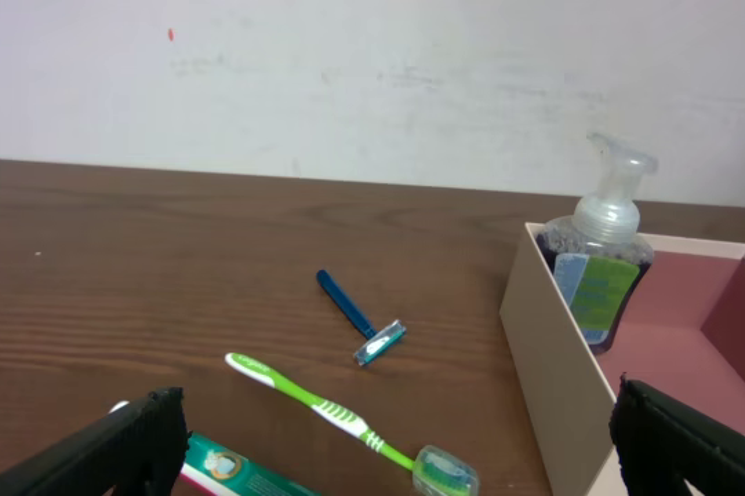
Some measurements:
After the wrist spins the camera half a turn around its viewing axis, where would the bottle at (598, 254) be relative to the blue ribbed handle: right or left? left
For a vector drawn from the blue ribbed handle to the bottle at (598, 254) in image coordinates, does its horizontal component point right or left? right
